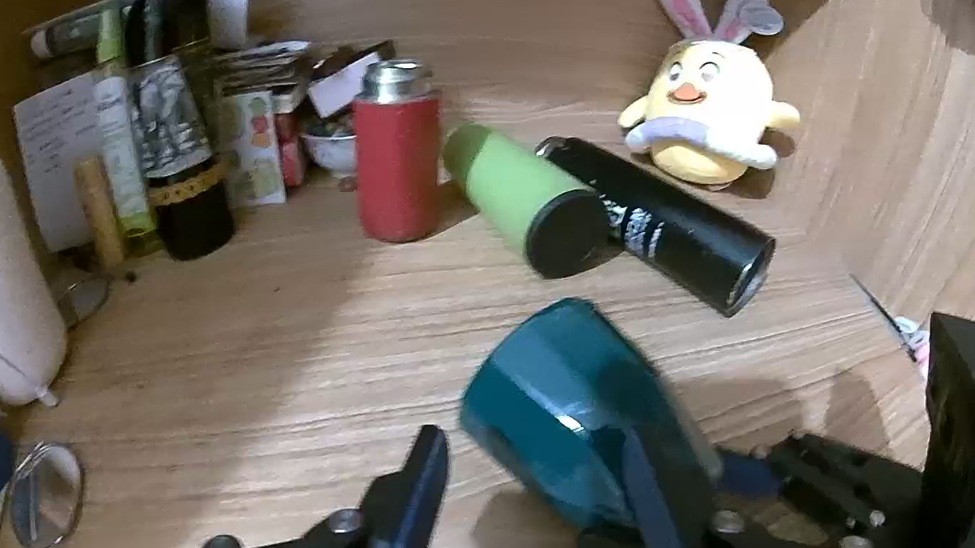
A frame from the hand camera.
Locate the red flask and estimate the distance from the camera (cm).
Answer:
(396,181), 28.3cm
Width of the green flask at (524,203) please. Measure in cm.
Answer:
Approx. 6.2cm.
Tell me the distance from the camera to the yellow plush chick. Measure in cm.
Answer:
Approx. 40.5cm.
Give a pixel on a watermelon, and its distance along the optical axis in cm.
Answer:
Not visible.
